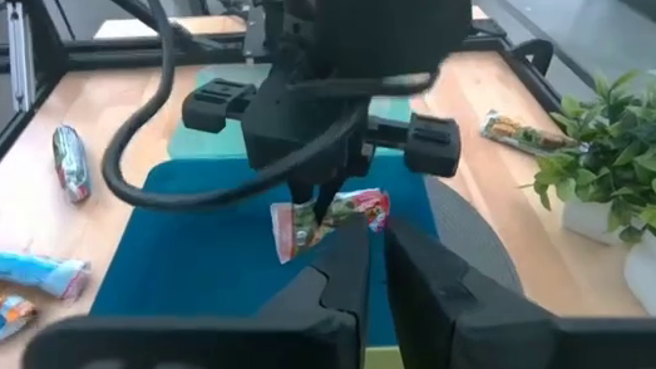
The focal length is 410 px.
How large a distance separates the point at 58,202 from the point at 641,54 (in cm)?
307.7

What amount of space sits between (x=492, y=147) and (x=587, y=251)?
0.166 meters

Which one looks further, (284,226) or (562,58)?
(562,58)

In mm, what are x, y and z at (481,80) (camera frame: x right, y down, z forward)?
(238, -161, 615)

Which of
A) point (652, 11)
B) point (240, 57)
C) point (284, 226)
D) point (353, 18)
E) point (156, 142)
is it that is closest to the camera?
point (353, 18)

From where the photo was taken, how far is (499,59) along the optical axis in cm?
66.1

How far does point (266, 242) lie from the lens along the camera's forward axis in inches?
15.96

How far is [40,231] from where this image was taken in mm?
419

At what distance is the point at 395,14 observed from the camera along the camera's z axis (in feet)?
0.510

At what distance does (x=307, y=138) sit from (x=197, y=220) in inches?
10.54

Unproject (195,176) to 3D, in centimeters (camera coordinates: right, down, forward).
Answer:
(-13.1, -0.8, 40.1)

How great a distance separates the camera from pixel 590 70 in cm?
227.1

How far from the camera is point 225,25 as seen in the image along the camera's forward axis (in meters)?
0.749

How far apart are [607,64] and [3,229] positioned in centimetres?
285.5

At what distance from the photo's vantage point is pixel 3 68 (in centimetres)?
63.5

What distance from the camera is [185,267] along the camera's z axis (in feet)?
1.262

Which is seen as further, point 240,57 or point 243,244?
point 240,57
